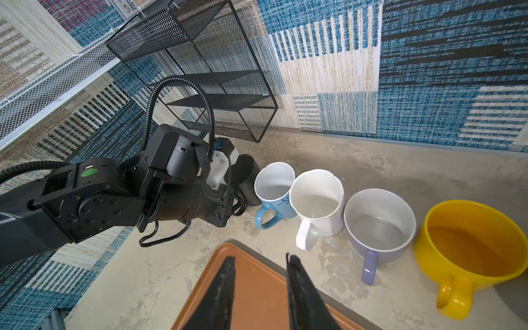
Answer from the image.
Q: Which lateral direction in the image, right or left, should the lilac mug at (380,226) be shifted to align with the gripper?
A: left
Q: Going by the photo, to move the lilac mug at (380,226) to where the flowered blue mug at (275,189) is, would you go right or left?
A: left
